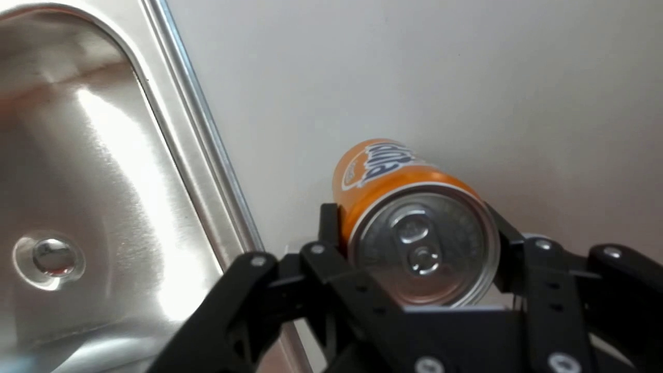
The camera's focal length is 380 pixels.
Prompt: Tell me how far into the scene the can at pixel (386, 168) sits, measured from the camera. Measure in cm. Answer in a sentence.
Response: Relative to the camera, the can at pixel (386, 168) sits at a depth of 16.3 cm.

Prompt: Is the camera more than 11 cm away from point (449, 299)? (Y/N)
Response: Y

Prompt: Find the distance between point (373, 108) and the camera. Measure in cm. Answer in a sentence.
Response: Point (373, 108) lies at roughly 26.1 cm from the camera.

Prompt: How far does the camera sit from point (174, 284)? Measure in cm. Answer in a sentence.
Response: Point (174, 284) lies at roughly 39.3 cm from the camera.

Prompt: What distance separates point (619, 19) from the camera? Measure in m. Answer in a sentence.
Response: The distance from the camera to point (619, 19) is 0.255 m.

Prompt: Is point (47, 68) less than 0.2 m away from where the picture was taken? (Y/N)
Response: N

